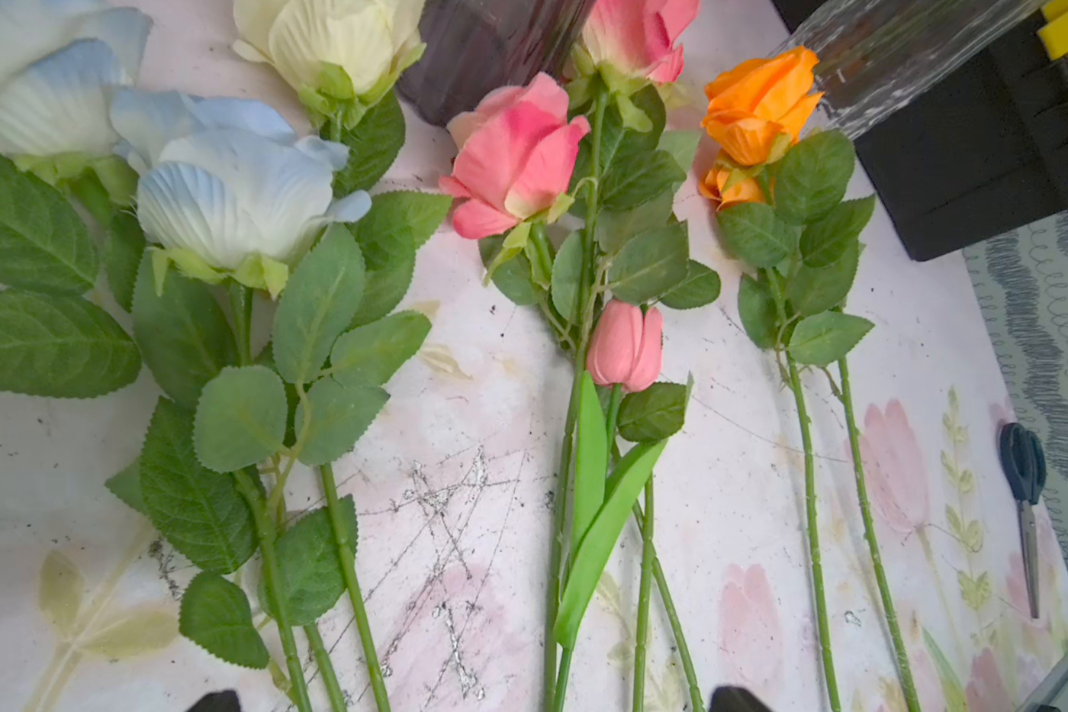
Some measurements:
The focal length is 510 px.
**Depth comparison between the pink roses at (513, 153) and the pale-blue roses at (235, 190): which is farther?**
The pink roses

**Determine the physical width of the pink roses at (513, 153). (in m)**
0.055 m

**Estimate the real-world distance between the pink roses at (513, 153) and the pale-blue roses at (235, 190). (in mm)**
129 mm

